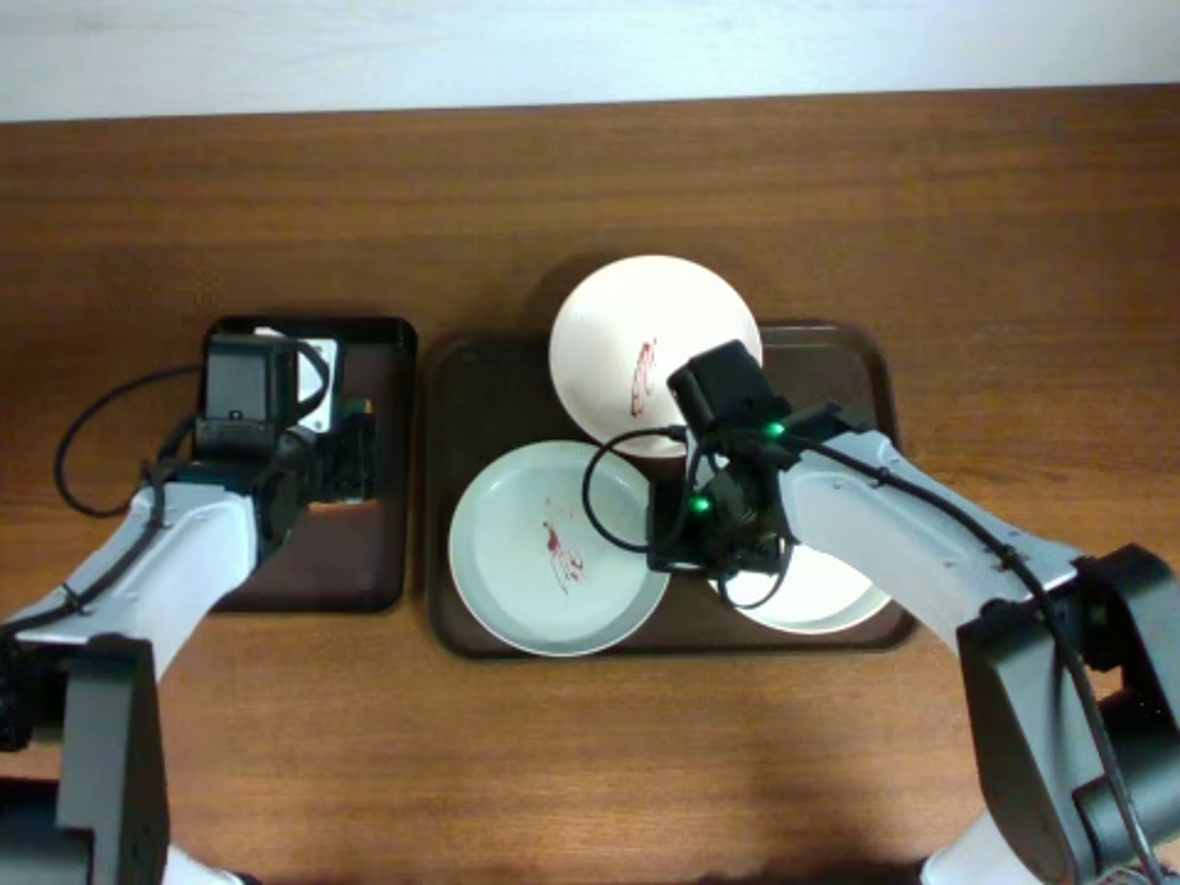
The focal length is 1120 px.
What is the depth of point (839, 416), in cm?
66.4
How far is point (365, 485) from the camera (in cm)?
83.6
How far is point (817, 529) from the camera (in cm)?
62.7
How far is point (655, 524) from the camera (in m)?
0.813
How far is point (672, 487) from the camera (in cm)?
82.7
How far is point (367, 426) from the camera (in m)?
0.855
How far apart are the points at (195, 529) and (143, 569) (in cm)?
5.1
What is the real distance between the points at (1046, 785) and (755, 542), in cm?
33.8
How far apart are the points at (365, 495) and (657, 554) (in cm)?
22.0
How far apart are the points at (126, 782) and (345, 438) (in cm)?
40.5
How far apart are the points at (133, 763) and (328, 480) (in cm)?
38.7
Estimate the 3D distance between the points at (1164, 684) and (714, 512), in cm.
34.7
